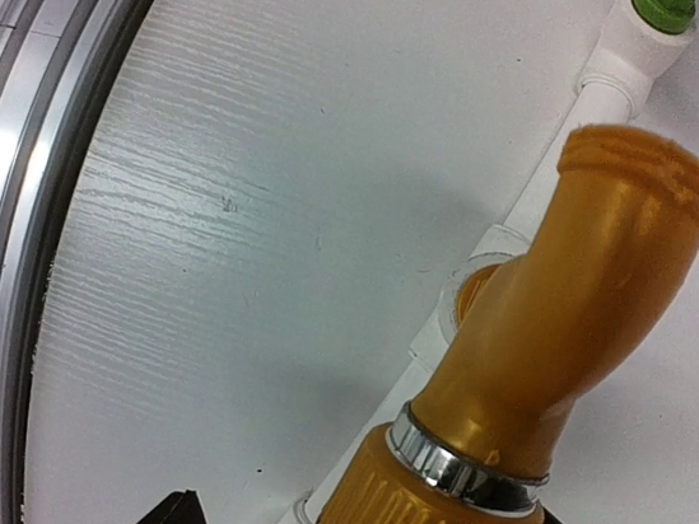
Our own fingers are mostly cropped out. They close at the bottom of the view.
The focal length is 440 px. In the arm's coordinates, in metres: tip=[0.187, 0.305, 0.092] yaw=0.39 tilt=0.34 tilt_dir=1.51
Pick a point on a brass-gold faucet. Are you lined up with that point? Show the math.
Brass-gold faucet: pixel (545, 330)
Spot straight below the gripper: (316, 375)
Error right in the image ≈ 0.022 m
Error up in the image ≈ 0.050 m
Image right, in the arm's axes = (cos(yaw), sin(yaw)) = (cos(0.39), sin(0.39)) = (0.925, 0.380)
Image up, in the arm's axes = (-sin(yaw), cos(yaw)) = (-0.380, 0.925)
Move = error right × image right + error up × image up = 0.022 × (0.925, 0.380) + 0.050 × (-0.380, 0.925) = (0.001, 0.055) m
Goal = tip + move = (0.187, 0.305) + (0.001, 0.055) = (0.188, 0.360) m
Length of the move = √(0.001² + 0.055²) = 0.055 m
Lined up (within 0.02 m)? 0.055 ≥ 0.02, so no
